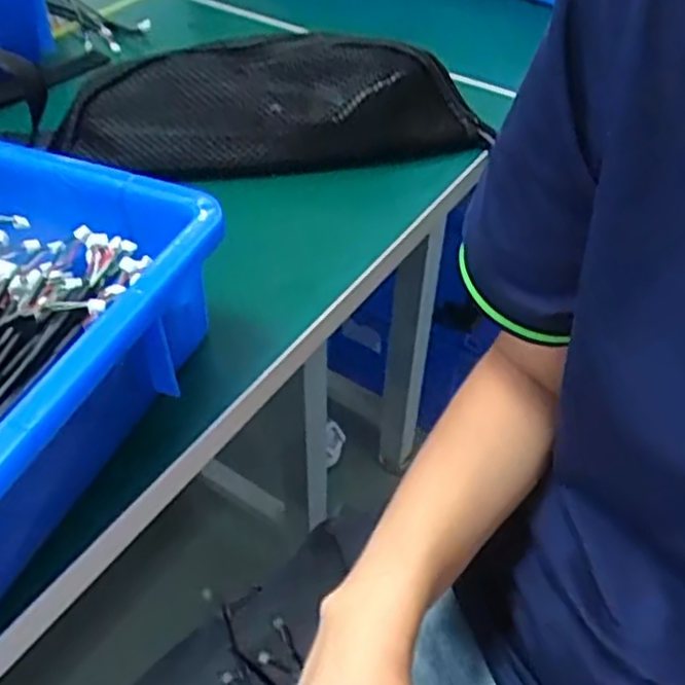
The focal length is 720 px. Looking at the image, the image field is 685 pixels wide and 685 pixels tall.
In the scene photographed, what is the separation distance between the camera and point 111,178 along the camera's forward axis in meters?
0.343

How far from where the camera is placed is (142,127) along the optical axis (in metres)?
0.458

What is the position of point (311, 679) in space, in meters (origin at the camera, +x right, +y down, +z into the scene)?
(-0.013, 0.144, 0.307)

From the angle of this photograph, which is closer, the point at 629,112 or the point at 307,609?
the point at 629,112

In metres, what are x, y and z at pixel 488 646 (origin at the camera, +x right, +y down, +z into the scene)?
(0.087, 0.182, 0.431)

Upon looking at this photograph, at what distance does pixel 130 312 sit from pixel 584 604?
277 mm

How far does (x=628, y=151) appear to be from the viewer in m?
0.264

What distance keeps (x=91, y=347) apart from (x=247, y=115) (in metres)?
0.240

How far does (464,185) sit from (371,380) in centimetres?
59.3

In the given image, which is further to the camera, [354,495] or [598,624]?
[354,495]

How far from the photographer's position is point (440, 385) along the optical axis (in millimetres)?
1118

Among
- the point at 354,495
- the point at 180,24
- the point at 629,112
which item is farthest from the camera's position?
the point at 354,495

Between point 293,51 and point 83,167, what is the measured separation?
0.635 feet

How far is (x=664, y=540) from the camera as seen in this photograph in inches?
13.10

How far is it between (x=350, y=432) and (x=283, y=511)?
0.559ft

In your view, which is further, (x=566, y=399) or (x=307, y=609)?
(x=307, y=609)

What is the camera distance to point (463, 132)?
49.1cm

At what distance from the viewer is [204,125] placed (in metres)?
0.457

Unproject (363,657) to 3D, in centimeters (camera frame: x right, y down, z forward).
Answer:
(0.9, 13.4, 30.6)

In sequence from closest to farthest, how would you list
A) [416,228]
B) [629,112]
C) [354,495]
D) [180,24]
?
[629,112] → [416,228] → [180,24] → [354,495]

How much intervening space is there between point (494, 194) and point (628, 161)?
0.091 metres

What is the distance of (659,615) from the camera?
34.9 centimetres

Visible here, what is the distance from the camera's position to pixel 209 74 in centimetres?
46.4
